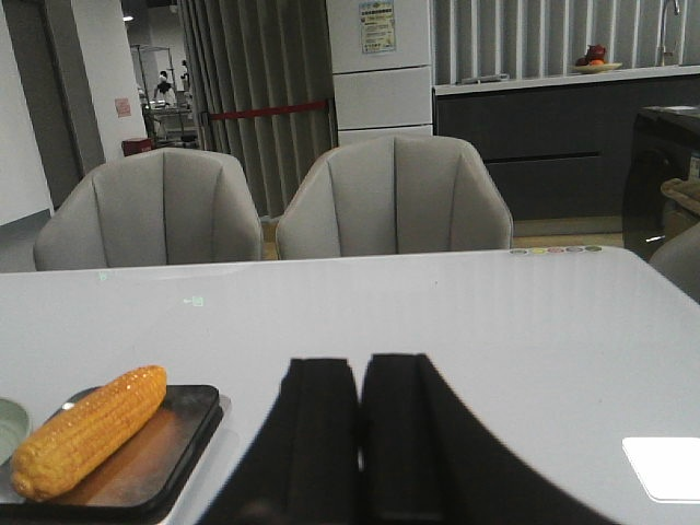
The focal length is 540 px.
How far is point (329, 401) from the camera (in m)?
0.103
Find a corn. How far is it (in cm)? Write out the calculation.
Position in the image: (77, 440)
Edges: (71, 408), (110, 454)
Span in the image = √((110 − 71)² + (454 − 408)²) = 60 px
True span ≈ 4.3 cm
Depth = focal length × true span / span in the image = 540 × 4.3 / 60 = 38.7 cm
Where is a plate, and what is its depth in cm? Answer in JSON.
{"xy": [15, 426], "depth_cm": 48.8}
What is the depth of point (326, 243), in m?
1.166
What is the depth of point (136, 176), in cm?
124.3
